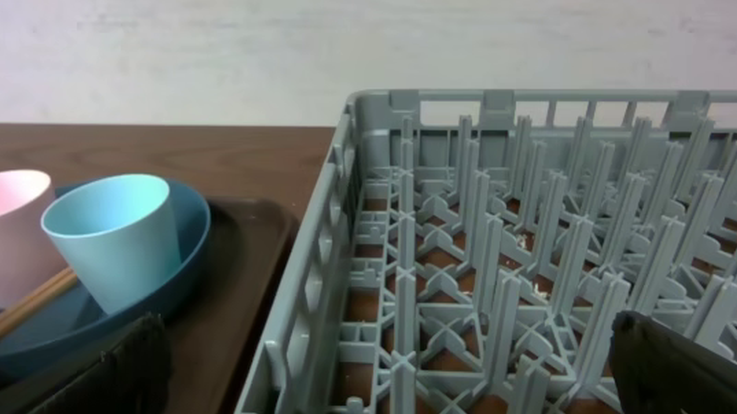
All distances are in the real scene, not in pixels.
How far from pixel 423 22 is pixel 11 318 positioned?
0.483 meters

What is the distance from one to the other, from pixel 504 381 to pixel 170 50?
562mm

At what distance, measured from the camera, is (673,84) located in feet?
1.779

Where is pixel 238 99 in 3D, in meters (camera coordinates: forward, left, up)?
(0.614, 0.180, 0.149)

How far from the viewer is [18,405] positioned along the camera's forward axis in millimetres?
66

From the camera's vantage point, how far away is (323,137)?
59.3 centimetres

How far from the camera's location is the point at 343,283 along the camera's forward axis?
32.9cm

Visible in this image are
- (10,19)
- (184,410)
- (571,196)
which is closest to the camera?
(184,410)

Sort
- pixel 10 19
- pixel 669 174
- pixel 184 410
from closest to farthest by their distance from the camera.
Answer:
1. pixel 184 410
2. pixel 669 174
3. pixel 10 19

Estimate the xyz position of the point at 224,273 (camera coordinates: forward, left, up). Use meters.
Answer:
(0.375, 0.119, -0.055)

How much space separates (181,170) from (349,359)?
34.4 cm

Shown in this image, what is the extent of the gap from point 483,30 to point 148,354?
53.9 cm

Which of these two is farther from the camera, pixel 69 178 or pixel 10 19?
pixel 10 19

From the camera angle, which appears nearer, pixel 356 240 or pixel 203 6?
pixel 356 240

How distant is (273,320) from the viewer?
194mm

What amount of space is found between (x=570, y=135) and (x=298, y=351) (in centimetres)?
34.8

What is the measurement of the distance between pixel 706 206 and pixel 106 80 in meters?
0.705

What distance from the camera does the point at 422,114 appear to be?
0.480 m

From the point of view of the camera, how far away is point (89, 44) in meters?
0.592

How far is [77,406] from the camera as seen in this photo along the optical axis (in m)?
0.070

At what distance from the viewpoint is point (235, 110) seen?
62.3cm

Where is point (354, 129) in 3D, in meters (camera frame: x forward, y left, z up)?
(0.425, 0.013, 0.074)
